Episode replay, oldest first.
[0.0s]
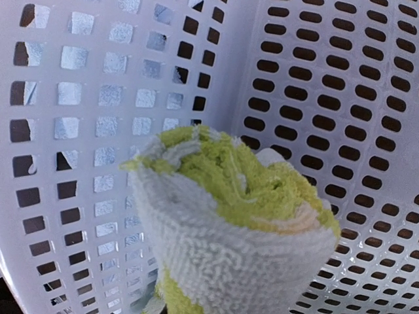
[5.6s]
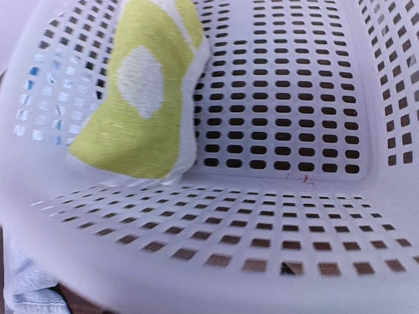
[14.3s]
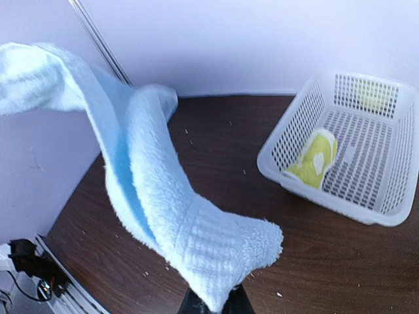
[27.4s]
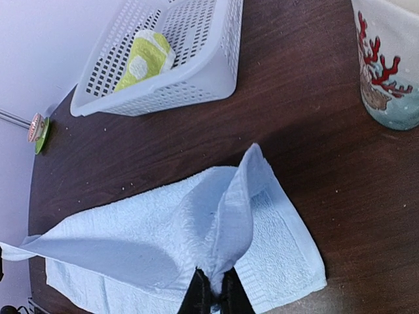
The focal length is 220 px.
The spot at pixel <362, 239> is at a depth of 151 millimetres.
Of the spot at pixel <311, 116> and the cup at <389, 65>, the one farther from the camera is the spot at pixel <311, 116>.
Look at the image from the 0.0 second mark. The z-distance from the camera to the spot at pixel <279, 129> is 106 millimetres.
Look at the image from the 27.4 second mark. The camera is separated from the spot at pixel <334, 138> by 188 millimetres.
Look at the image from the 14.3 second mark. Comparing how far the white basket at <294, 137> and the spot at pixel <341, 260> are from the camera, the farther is the white basket at <294, 137>.
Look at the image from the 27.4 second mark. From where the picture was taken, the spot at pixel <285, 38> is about 246 millimetres away.
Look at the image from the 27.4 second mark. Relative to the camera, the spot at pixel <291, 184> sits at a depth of 199 millimetres.
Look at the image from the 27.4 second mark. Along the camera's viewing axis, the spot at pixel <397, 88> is 103 millimetres out.
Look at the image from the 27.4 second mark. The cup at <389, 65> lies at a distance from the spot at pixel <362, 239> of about 139 millimetres.
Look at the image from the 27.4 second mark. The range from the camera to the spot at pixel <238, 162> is 235 millimetres.
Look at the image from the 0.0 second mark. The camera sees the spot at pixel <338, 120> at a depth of 91 millimetres.
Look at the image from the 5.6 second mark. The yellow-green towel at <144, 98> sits 110 millimetres from the camera.
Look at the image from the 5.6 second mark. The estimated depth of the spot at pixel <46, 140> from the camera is 119 millimetres.
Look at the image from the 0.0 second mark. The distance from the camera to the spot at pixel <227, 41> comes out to 106 millimetres.
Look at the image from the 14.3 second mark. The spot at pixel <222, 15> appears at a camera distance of 522 millimetres.
